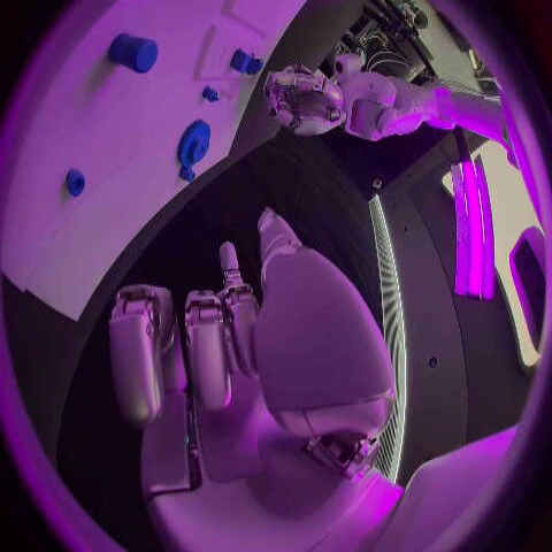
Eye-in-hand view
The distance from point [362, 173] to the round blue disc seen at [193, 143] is 286 centimeters.
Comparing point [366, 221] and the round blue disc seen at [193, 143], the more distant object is point [366, 221].
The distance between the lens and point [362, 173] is 214 centimeters.
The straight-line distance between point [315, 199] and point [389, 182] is 190 centimeters.
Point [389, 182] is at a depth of 201 centimeters.
